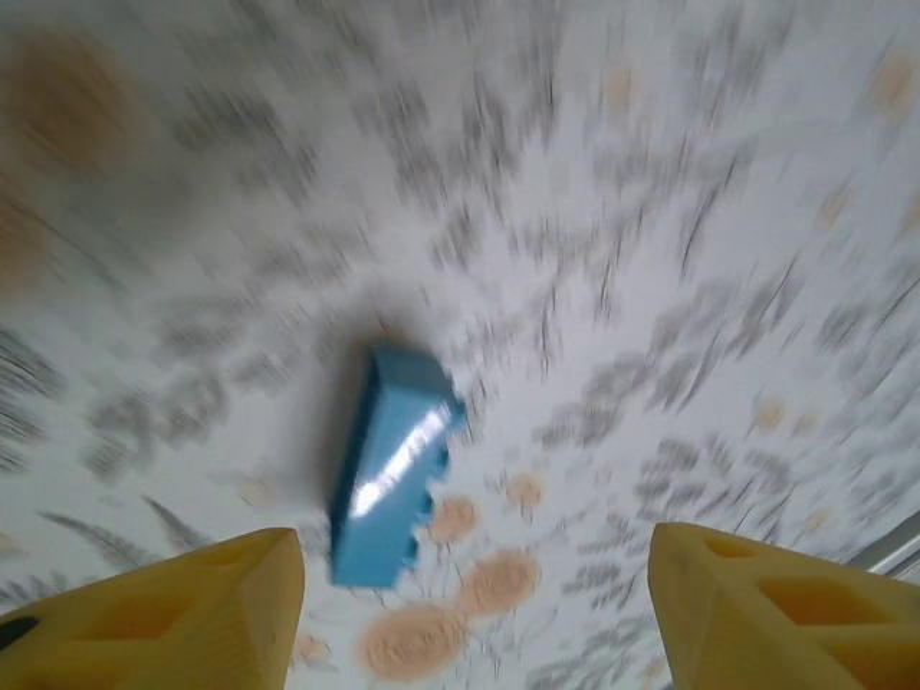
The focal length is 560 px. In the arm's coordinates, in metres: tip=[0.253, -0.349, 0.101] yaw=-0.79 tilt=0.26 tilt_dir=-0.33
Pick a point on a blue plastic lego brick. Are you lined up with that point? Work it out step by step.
Blue plastic lego brick: pixel (410, 408)
Where the gripper would land: (424, 414)
Error right in the picture ~ -0.004 m
Error up in the picture ~ 0.002 m
Picture right, in the arm's axes = (cos(yaw), sin(yaw)) = (cos(-0.79), sin(-0.79)) = (0.704, -0.710)
Picture up, in the arm's axes = (-sin(yaw), cos(yaw)) = (0.710, 0.704)
Move = error right * picture right + error up * picture up = -0.004 * (0.704, -0.710) + 0.002 * (0.710, 0.704) = (-0.001, 0.004) m
Target = tip + move = (0.253, -0.349) + (-0.001, 0.004) = (0.252, -0.345) m
Distance to move = sqrt((-0.001)**2 + 0.004**2) = 0.004 m
Lined up (within 0.02 m)? 0.004 < 0.02, so yes
